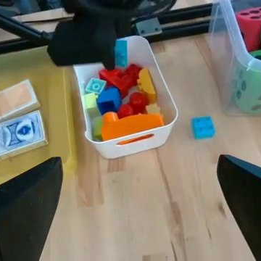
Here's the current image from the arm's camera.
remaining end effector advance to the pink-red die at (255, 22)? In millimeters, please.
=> Approx. 331 mm.
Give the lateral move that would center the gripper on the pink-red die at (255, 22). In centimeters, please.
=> Approximately 20.9 cm to the right.
